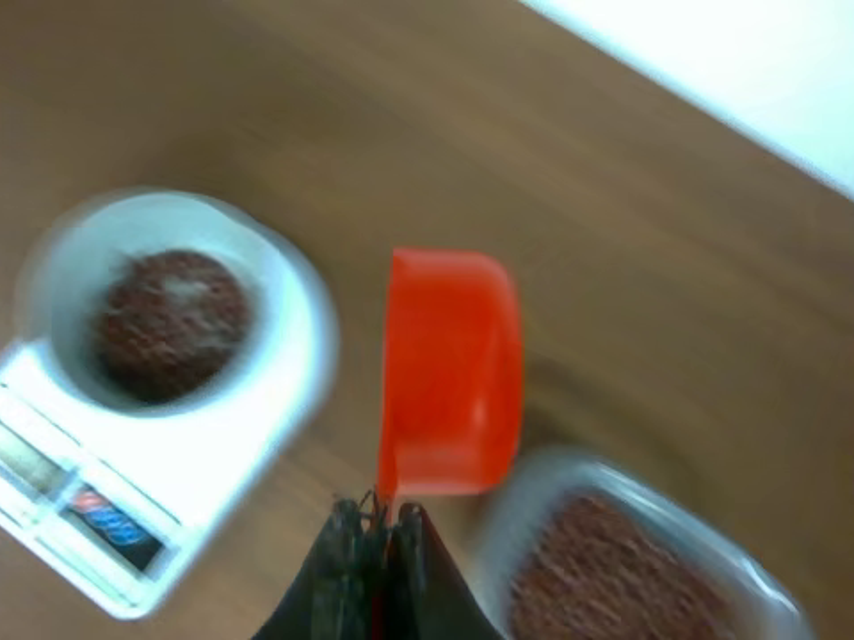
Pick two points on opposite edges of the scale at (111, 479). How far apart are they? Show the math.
Actual size: about 22.5 cm
Opposite edges: (15, 535), (258, 224)
Size in the image = sqrt((258 - 15)^2 + (535 - 224)^2) = 395 px
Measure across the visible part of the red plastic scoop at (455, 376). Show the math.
Actual size: about 2.3 cm
Opposite edges: (385, 373), (520, 379)
Size in the image = sqrt((520 - 385)^2 + (379 - 373)^2) = 135 px
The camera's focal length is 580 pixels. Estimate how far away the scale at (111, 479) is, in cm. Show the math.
Depth = focal length * actual size / size in the image = 580 * 22.5 / 395 = 33.0 cm
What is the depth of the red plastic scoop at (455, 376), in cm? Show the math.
Depth = focal length * actual size / size in the image = 580 * 2.3 / 135 = 9.9 cm
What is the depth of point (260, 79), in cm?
43.0
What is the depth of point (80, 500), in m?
0.33
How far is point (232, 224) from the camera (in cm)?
31.0
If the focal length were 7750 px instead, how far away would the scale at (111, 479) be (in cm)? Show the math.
Depth = focal length * actual size / size in the image = 7750 * 22.5 / 395 = 441.5 cm
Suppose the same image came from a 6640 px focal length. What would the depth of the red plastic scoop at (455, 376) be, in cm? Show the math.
Depth = focal length * actual size / size in the image = 6640 * 2.3 / 135 = 113.1 cm
